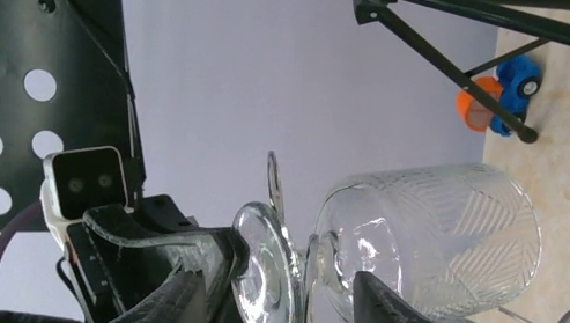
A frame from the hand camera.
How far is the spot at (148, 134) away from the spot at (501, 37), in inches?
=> 20.0 inches
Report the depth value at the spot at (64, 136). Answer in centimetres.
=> 36.6 centimetres
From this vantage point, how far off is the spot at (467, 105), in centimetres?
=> 62.9 centimetres
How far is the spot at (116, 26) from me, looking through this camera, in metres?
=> 0.343 metres
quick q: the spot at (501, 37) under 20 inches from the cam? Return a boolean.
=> False
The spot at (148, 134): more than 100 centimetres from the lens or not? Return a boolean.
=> False
